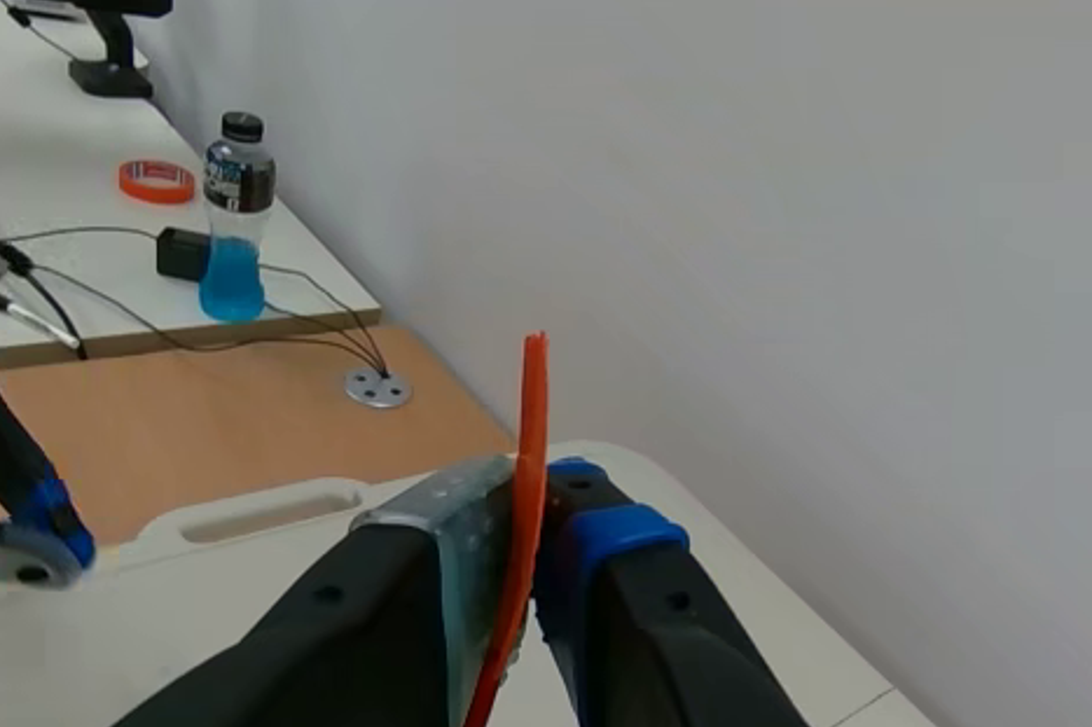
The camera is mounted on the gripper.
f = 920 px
### If the left and right halves of the photo were swapped, would the blue solution at (227, 286) end up in the right half?
A. no B. yes
B

### With y measured upward from the image's bottom edge, which of the bottle at (239, 164) or the blue solution at (227, 286) comes first when sorting by y descending?
A. the blue solution B. the bottle
B

